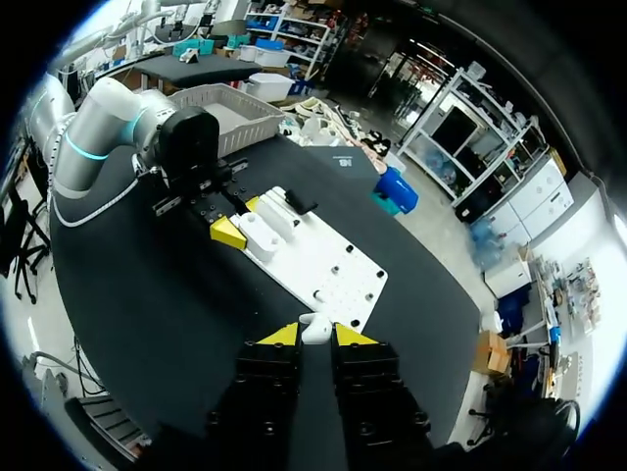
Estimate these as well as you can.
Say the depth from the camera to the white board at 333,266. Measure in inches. 14.6 in
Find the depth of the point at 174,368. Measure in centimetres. 19.9 cm
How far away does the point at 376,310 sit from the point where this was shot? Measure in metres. 0.365 m
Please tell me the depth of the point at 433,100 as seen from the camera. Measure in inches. 88.9 in
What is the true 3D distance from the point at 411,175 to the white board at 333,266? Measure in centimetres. 274.9 cm
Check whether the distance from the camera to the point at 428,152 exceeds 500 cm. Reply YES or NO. NO
